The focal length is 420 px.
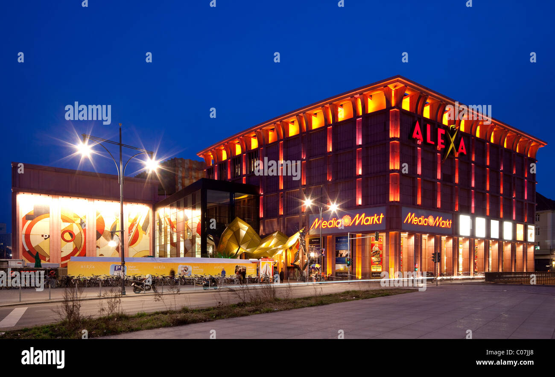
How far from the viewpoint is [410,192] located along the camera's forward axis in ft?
190

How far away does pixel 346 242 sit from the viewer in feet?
197

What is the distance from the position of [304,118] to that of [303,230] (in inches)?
973

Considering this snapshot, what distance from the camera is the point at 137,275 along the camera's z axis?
127 feet

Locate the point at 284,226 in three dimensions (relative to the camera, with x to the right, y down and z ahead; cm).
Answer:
(123, 623, 6931)

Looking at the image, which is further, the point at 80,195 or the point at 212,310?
the point at 80,195

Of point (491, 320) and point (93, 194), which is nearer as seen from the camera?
point (491, 320)

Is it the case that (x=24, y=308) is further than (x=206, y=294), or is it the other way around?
(x=206, y=294)

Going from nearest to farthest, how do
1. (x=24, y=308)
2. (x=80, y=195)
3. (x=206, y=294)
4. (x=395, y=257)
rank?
(x=24, y=308), (x=206, y=294), (x=395, y=257), (x=80, y=195)

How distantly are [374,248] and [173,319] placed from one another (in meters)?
48.6

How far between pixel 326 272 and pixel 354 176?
573 inches

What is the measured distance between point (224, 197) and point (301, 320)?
52.4m

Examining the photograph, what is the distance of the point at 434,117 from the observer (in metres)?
63.5

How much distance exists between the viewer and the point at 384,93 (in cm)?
5753

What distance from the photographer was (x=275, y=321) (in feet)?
46.7

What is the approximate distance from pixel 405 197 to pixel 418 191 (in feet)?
9.18

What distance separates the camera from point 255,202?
73688mm

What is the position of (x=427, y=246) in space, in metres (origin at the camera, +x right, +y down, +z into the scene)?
(22.11, 8.52, 62.44)

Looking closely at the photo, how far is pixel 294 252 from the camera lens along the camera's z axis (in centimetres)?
6200

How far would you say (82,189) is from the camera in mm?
69625

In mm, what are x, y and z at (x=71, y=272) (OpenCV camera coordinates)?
(-18833, 7650, 38625)

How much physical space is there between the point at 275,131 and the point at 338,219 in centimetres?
2150

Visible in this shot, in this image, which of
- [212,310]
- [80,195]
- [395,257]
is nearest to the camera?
[212,310]
